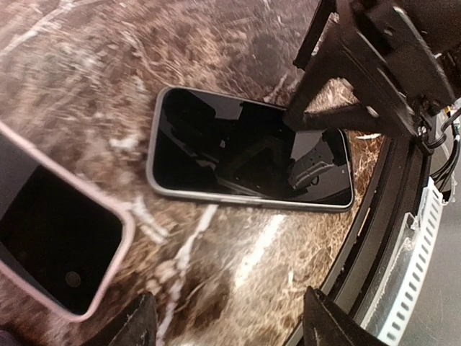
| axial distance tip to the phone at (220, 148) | 9 cm |
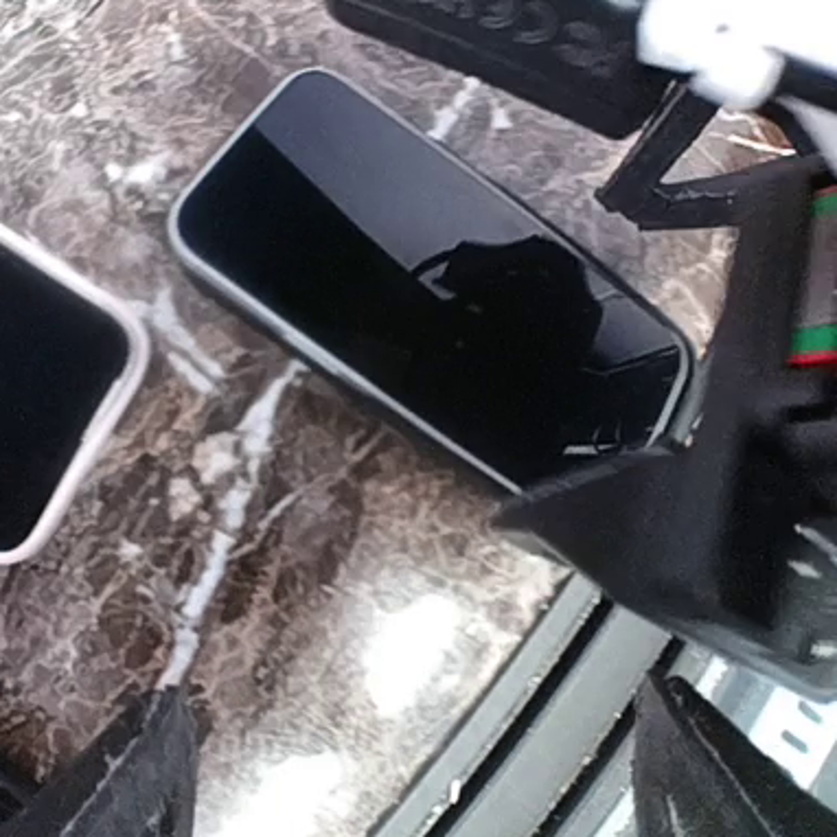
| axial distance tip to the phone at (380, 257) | 14 cm |
